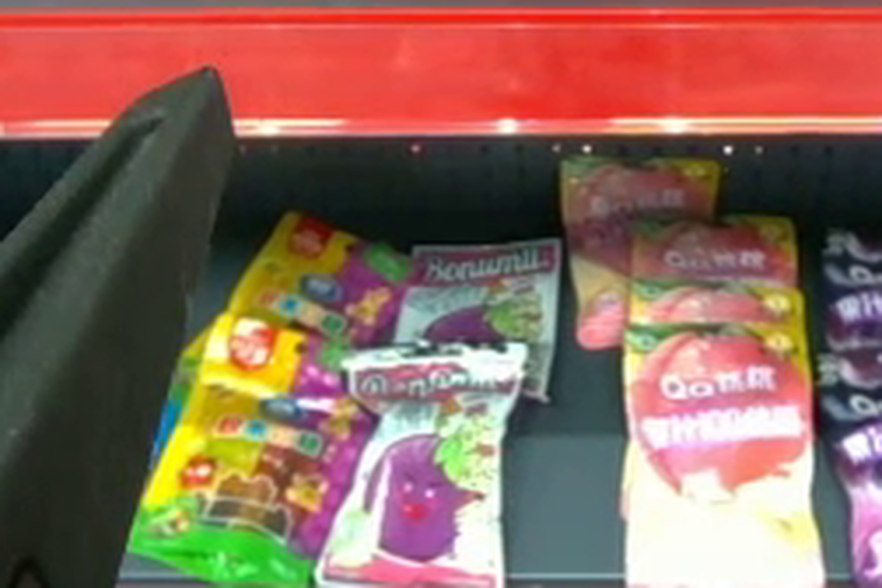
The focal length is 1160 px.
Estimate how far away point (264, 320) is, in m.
0.74
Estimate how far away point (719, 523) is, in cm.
65.9
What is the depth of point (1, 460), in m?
0.08
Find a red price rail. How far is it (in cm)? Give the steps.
Position in the image: (386, 71)
Edge pixels: (391, 10), (392, 133)
Apparent size = sqrt((392 - 391)^2 + (133 - 10)^2) = 123 px
Physical size ≈ 3.8 cm
Distance = focal length * physical size / apparent size = 1160 * 3.8 / 123 = 35.8 cm
